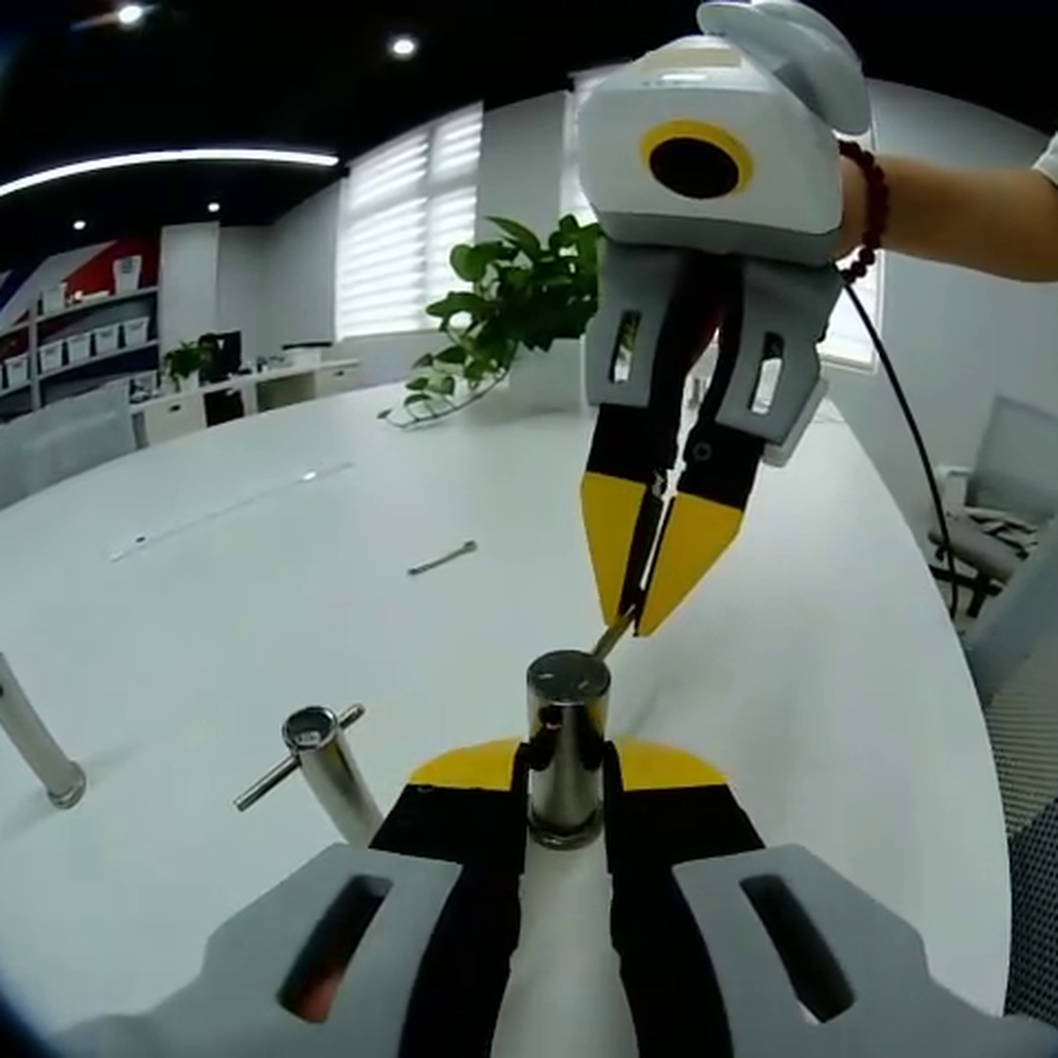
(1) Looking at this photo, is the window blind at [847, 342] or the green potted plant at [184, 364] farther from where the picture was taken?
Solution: The green potted plant is further away.
